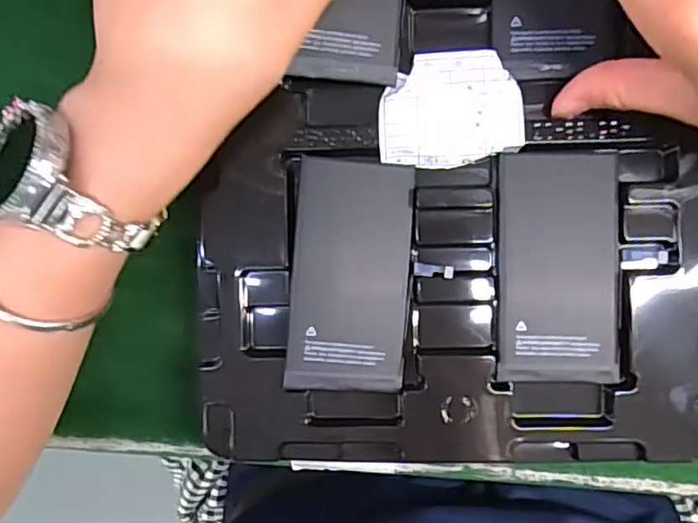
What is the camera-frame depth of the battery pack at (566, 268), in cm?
26.5
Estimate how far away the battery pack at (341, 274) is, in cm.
26.6
